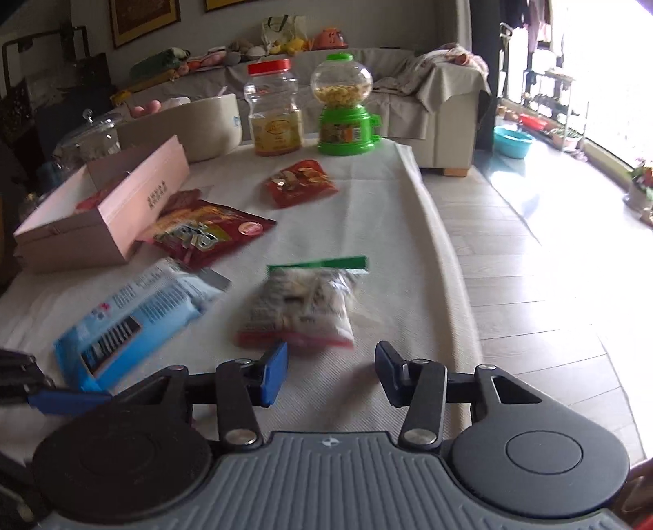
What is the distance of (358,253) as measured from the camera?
0.24 m

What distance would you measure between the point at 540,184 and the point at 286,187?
1.88 metres

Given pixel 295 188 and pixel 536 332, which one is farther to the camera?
pixel 536 332

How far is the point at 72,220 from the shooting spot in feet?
0.71

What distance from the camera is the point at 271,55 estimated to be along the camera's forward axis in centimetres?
163.1

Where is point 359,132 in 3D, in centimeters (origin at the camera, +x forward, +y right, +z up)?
(39.1, 4.0, 20.0)

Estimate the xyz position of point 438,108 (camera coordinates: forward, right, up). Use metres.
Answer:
(1.269, 0.528, 0.824)

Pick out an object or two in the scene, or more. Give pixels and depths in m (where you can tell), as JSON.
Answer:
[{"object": "green candy dispenser", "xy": [345, 106], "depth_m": 0.376}, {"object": "red-lidded jar", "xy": [277, 109], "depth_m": 0.390}, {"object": "green-topped clear snack bag", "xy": [302, 309]}, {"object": "open pink box", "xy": [106, 220], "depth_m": 0.225}]

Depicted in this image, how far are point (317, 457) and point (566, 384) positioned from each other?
35.50 inches

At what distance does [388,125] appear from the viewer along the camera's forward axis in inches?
53.76

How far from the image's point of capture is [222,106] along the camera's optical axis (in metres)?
0.41

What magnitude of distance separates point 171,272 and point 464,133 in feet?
5.30

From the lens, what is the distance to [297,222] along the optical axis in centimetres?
27.8

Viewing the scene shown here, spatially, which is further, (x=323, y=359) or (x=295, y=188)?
(x=295, y=188)

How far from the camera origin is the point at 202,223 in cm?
26.3

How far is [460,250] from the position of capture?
1.07 metres

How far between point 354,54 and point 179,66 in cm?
127.5

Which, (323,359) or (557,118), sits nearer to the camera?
(323,359)
